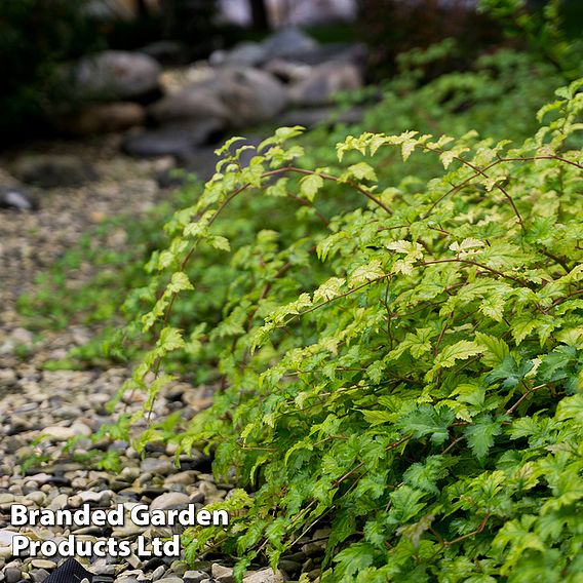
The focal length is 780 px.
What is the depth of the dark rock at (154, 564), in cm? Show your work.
Endpoints: (142, 570), (161, 558)
True size ≈ 6.6 cm
Apparent size = √((161 − 142)² + (570 − 558)²) = 22 px
Depth = focal length × true size / apparent size = 780 × 6.6 / 22 = 234.0 cm
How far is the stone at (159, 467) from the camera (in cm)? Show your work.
Endpoints: (140, 465), (174, 468)
True size ≈ 12.5 cm
Apparent size = √((174 − 140)² + (468 − 465)²) = 34 px
Depth = focal length × true size / apparent size = 780 × 12.5 / 34 = 286.8 cm
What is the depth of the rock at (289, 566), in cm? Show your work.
Endpoints: (278, 567), (301, 567)
True size ≈ 6.5 cm
Apparent size = 301 − 278 = 23 px
Depth = focal length × true size / apparent size = 780 × 6.5 / 23 = 220.4 cm
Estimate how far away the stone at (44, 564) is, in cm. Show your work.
Endpoints: (30, 562), (55, 565)
True size ≈ 7.2 cm
Apparent size = √((55 − 30)² + (565 − 562)²) = 25 px
Depth = focal length × true size / apparent size = 780 × 7.2 / 25 = 224.6 cm
